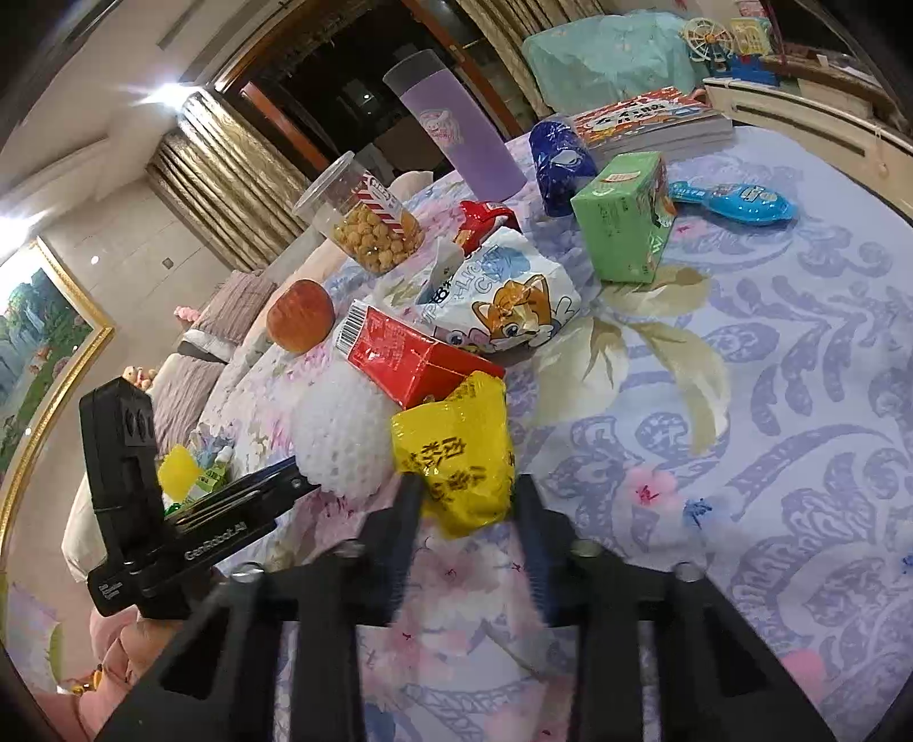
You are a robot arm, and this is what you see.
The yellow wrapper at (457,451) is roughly 4.1cm across.
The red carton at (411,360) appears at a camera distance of 14.5cm.
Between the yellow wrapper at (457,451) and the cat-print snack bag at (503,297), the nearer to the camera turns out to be the yellow wrapper.
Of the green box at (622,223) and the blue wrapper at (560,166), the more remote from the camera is the blue wrapper.
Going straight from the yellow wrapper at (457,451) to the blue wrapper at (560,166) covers 20.0cm.
